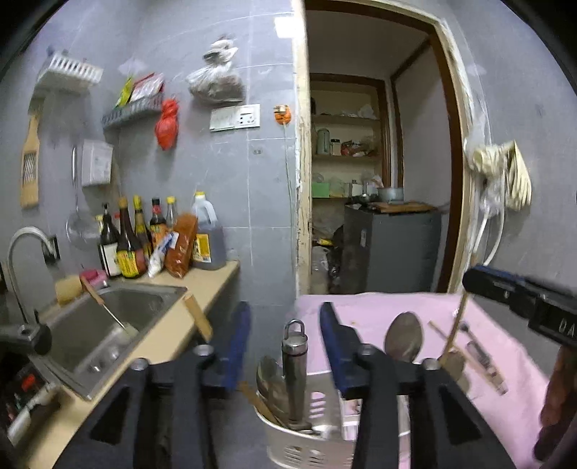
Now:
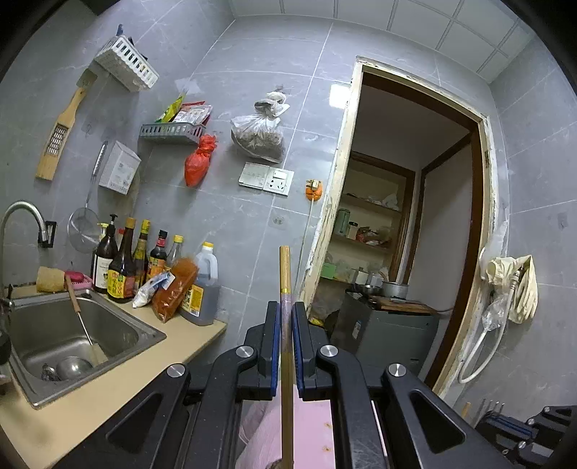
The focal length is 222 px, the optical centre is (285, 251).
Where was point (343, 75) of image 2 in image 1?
[282, 6]
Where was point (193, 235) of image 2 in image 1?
[183, 191]
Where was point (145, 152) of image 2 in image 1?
[114, 138]
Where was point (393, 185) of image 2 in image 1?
[364, 96]
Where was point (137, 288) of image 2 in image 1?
[148, 259]
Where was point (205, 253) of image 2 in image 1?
[199, 202]
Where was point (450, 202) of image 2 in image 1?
[425, 102]
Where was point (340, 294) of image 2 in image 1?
[340, 209]
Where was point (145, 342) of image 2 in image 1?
[169, 301]
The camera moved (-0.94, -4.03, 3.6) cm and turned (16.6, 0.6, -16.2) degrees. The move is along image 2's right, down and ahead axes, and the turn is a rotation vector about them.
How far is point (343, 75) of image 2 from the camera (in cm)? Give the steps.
Same point in image 1: (282, 6)
Lens distortion: too large to triangulate
Depth by eye: about 69.6 cm
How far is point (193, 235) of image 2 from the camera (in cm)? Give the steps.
Same point in image 1: (183, 191)
Lens distortion: too large to triangulate
Depth by eye: about 72.9 cm
